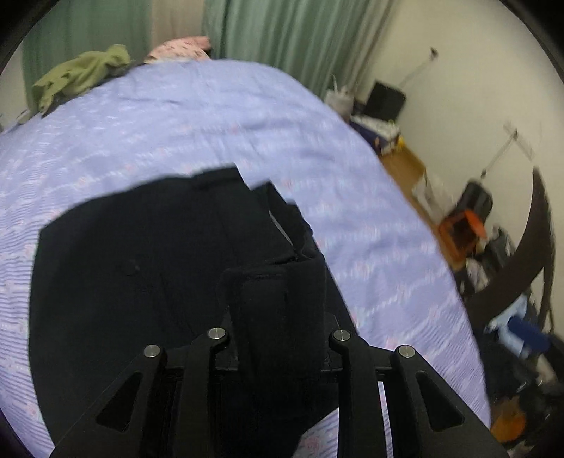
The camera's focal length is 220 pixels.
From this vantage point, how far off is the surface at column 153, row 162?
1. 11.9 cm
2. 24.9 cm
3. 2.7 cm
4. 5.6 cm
2
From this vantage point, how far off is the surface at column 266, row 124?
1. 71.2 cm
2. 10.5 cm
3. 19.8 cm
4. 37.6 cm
4
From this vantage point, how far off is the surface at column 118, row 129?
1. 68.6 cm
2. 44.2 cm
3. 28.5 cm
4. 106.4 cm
3
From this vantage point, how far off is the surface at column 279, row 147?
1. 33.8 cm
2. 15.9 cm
1
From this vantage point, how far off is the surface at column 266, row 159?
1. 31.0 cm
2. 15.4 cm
1
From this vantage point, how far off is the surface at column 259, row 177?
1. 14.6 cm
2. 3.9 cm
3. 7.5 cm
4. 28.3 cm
4
